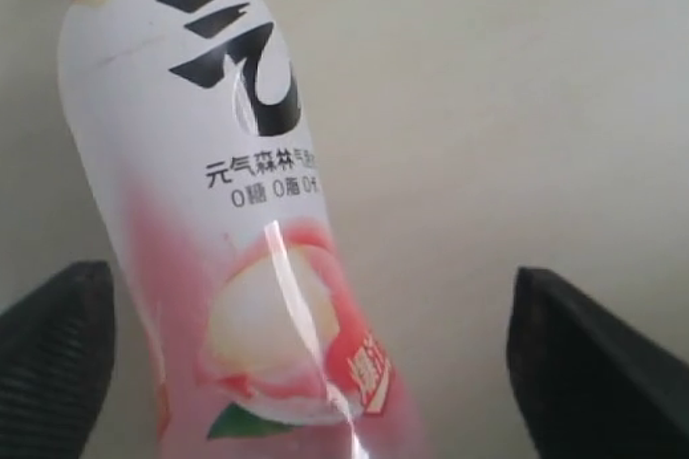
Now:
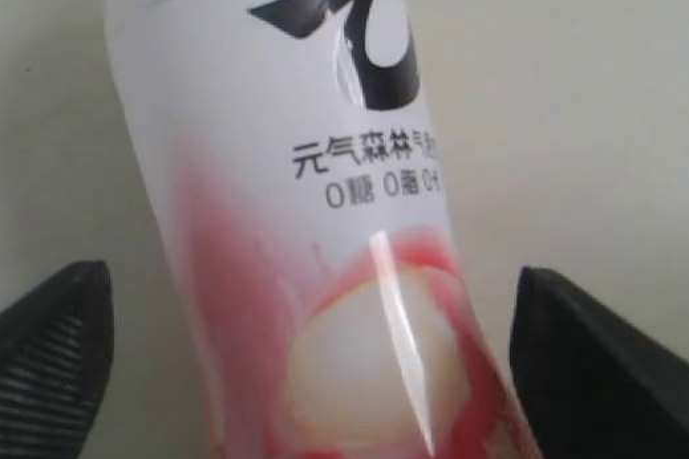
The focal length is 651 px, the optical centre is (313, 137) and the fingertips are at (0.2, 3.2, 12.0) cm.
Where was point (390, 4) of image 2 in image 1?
[276, 58]
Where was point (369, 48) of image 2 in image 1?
[258, 92]
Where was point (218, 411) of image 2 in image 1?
[161, 361]
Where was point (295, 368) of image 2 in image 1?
[214, 321]
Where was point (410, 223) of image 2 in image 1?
[294, 215]
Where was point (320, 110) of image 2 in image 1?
[224, 138]
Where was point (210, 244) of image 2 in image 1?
[148, 241]
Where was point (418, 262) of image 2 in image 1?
[301, 242]
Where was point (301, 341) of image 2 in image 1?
[217, 302]
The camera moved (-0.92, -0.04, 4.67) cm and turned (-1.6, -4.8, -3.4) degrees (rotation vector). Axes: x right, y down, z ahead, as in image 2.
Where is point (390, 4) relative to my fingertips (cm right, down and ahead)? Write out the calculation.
Same point in image 1: (276, 58)
Lens distortion: small
Corrected for the turn = (276, 58) rotated by (1.6, 4.8, 3.4) degrees = (336, 39)
Parallax in x = 336 - 390 = -54 px
Pixels from centre = 336 - 313 = 23 px
Depth = (focal length * move right - pixels from centre * move ahead) / parallax = (651 * (-0.92) - 23 * 4.67) / (-54) = (-598.92 - 107.41) / (-54) = -706.33 / (-54) = 13.1 cm
Right of the camera = (x - centre x) * depth / focal length = (390 - 313) * 13.1 / 651 = 1.5 cm
Down from the camera = (y - centre y) * depth / focal length = (4 - 137) * 13.1 / 651 = -2.7 cm
From the fingertips = (right, down, depth) - fingertips = (1.5, -2.7, 13.1) - (0.2, 3.2, 12.0) = (1.3, -5.9, 1.1) cm
Would closing now pinch that exact spot? no
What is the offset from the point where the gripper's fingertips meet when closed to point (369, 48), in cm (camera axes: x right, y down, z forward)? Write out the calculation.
Same point in image 1: (258, 92)
Lens distortion: small
Corrected for the turn = (258, 92) rotated by (1.6, 4.8, 3.4) degrees = (316, 72)
Parallax in x = 316 - 369 = -53 px
Pixels from centre = 316 - 313 = 3 px
Depth = (focal length * move right - pixels from centre * move ahead) / parallax = (651 * (-0.92) - 3 * 4.67) / (-53) = (-598.92 - 14.01) / (-53) = -612.93 / (-53) = 11.6 cm
Right of the camera = (x - centre x) * depth / focal length = (369 - 313) * 11.6 / 651 = 1.0 cm
Down from the camera = (y - centre y) * depth / focal length = (48 - 137) * 11.6 / 651 = -1.6 cm
From the fingertips = (right, down, depth) - fingertips = (1.0, -1.6, 11.6) - (0.2, 3.2, 12.0) = (0.8, -4.8, -0.4) cm
Would closing now pinch that exact spot? no
